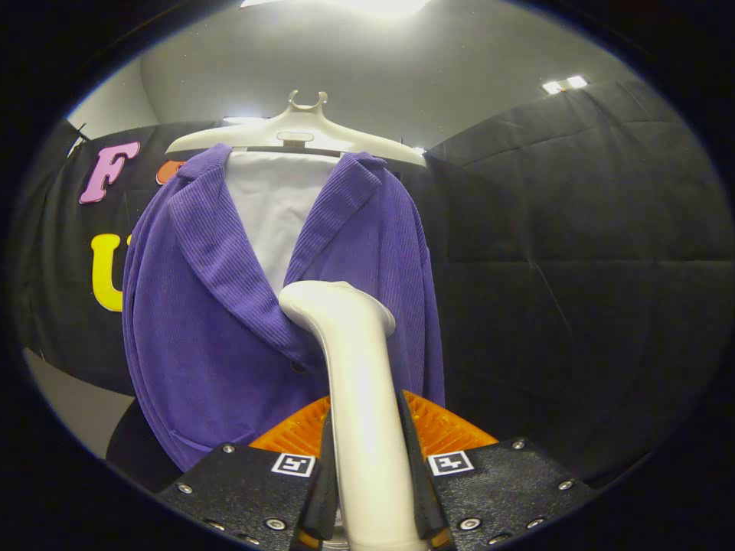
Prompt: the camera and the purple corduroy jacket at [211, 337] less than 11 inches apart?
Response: Yes.

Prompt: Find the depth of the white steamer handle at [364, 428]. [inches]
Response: 3.3

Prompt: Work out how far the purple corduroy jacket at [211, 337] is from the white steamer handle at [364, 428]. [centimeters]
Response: 18.2

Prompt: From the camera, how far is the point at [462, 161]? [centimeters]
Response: 75.6

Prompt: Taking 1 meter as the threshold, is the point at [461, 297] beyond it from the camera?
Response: No.

